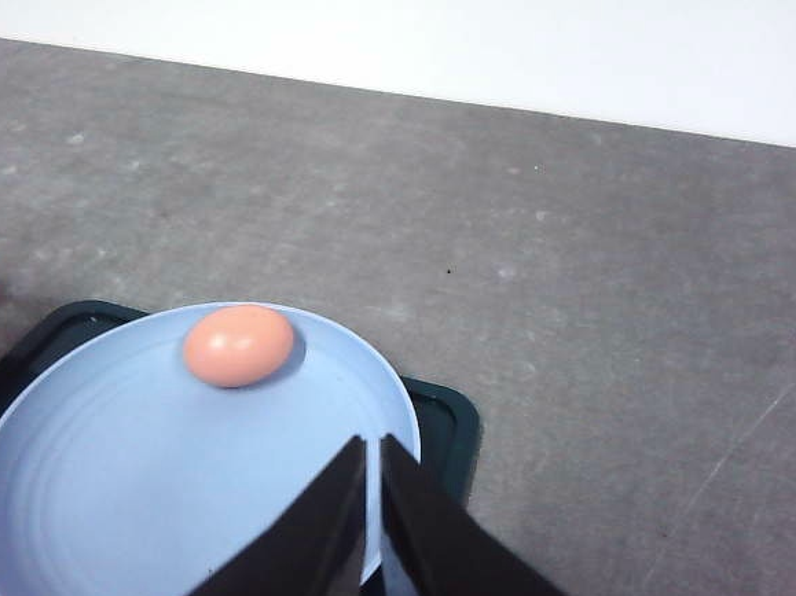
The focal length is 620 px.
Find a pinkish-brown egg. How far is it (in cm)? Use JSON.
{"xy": [244, 341], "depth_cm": 32.2}
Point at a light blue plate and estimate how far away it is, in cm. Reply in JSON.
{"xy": [128, 474], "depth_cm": 30.2}
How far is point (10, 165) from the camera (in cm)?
53.6
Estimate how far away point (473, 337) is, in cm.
39.0
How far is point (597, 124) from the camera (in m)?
0.620
